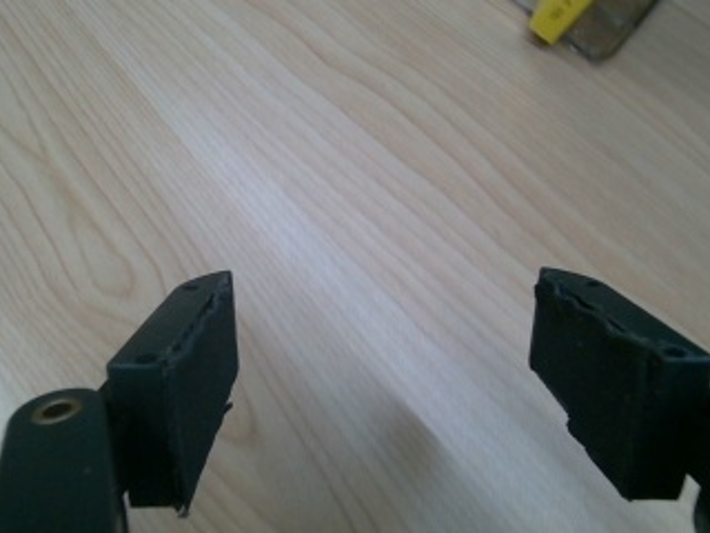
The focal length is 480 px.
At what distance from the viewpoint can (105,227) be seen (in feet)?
0.442

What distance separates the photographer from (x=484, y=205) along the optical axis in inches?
6.78

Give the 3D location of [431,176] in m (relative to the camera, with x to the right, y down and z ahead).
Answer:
(0.027, -0.032, 0.174)

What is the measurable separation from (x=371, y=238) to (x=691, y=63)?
0.223m

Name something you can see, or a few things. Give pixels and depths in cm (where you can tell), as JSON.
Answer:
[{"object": "book", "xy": [558, 18]}, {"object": "holder", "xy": [613, 27], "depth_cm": 24.5}]

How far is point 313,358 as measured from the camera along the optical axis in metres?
0.129

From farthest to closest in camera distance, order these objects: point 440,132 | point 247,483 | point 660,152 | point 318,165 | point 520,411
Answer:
point 660,152, point 440,132, point 318,165, point 520,411, point 247,483

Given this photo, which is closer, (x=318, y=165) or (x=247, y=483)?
(x=247, y=483)

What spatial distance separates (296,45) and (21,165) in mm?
111

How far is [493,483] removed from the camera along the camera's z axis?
0.123 m

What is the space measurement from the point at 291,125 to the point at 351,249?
0.179ft

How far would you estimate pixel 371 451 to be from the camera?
0.120 metres

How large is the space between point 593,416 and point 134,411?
7.0cm

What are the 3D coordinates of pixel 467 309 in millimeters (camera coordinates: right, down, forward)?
(34, 13, 148)

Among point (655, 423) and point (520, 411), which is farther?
point (520, 411)

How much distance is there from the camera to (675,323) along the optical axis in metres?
0.164

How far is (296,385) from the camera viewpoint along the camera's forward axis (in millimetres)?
124

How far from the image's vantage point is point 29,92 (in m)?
0.153
